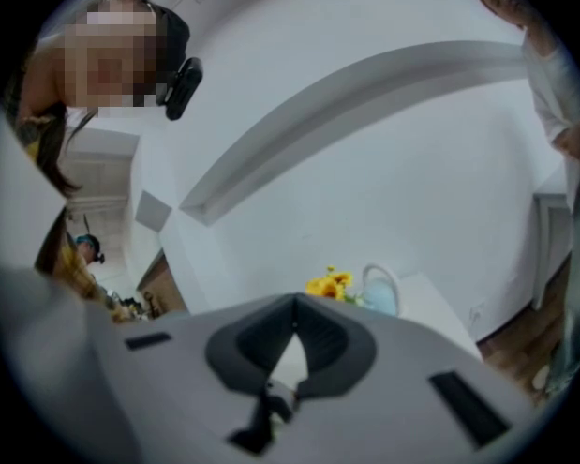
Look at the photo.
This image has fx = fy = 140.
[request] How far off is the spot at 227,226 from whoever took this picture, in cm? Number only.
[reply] 74.0
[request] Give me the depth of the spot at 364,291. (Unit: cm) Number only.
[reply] 22.5
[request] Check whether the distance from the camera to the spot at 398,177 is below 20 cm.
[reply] No
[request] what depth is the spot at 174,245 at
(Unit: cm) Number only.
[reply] 70.3
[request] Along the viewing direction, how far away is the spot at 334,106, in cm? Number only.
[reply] 41.8
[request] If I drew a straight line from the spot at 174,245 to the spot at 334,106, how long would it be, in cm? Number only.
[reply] 106.1
